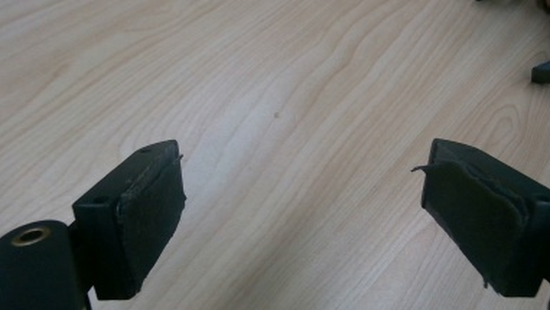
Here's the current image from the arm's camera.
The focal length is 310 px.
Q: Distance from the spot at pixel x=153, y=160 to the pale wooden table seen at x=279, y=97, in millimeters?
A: Best guess: 132 mm.
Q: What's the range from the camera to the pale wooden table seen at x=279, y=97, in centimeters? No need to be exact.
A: Looks like 21 cm.
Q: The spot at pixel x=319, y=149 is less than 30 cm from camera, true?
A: yes
